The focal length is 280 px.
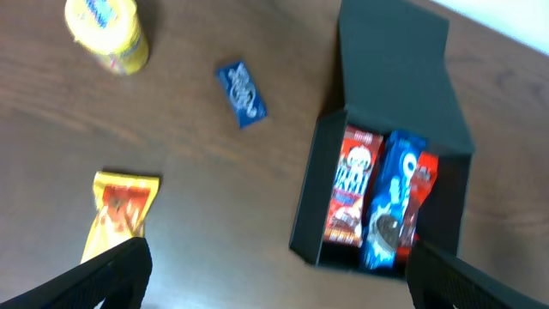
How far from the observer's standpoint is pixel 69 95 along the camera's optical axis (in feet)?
1.019

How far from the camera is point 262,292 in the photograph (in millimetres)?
359

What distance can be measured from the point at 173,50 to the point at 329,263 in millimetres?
319

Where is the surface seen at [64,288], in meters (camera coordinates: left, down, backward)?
(0.048, 0.030, -0.063)

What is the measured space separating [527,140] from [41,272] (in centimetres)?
76.1

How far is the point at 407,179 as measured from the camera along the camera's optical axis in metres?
0.336

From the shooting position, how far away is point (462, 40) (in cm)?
48.1

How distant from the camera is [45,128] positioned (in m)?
0.302

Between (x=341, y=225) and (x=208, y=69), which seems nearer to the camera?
(x=341, y=225)

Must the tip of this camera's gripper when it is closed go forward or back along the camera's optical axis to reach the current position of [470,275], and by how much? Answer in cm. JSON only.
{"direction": "back", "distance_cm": 2.8}

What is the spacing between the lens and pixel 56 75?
0.308 meters

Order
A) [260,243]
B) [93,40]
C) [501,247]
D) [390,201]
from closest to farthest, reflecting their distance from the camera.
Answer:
[93,40]
[390,201]
[260,243]
[501,247]

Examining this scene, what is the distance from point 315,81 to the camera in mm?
396

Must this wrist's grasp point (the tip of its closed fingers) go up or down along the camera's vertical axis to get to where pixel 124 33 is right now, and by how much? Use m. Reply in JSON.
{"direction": "up", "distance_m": 0.145}

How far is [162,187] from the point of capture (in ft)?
1.089

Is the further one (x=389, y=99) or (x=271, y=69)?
(x=271, y=69)

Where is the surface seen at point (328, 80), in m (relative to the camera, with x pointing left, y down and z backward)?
(-0.074, -0.108, -0.402)

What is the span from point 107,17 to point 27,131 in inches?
6.36

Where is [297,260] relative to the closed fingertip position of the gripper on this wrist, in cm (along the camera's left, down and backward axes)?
(-2.8, 10.8, -27.9)

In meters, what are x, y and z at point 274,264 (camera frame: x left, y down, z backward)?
(0.004, 0.144, -0.365)

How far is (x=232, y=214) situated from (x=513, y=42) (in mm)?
596

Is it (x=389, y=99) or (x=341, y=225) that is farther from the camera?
(x=389, y=99)

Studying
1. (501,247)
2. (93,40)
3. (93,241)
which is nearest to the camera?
(93,40)

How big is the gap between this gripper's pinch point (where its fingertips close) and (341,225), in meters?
0.257

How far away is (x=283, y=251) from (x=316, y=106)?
0.204 m

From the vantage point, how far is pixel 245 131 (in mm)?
364

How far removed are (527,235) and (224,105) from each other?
57.8 cm
